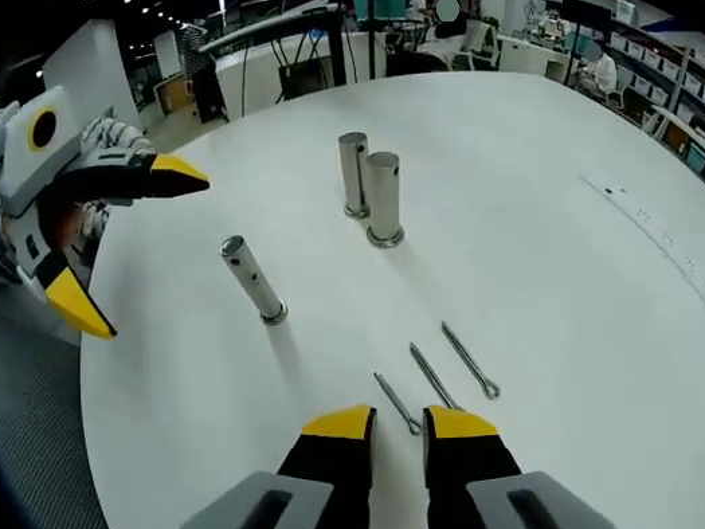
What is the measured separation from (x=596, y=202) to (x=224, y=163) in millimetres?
440

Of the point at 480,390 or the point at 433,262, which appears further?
the point at 433,262

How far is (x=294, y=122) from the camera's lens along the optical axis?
0.378 meters

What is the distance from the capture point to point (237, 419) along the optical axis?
13.2 cm

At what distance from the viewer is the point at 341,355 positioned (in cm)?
15.1

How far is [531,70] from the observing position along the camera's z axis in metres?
2.117

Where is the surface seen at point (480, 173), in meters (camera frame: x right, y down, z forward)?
(0.122, -0.091, 0.249)

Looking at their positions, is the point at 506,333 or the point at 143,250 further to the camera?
the point at 143,250

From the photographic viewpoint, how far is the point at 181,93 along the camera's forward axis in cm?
342.7

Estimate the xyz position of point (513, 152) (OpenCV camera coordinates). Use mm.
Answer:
(184, -136, 276)

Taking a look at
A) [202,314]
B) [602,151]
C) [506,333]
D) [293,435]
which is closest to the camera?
[293,435]

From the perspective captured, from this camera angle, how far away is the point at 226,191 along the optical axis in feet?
0.912

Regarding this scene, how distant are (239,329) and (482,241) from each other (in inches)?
7.05

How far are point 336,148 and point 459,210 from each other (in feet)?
0.536

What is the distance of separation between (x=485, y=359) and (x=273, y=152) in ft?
1.025

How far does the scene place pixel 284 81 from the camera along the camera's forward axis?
158.8cm

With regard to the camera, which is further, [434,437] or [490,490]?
[434,437]

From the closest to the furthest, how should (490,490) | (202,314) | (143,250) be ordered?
(490,490) < (202,314) < (143,250)

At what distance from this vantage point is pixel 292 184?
265 mm

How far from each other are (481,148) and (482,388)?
266mm

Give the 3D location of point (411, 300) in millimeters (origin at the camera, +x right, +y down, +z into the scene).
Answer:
(36, 21, 168)

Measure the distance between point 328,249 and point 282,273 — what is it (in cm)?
3.7

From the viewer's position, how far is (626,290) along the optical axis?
146mm
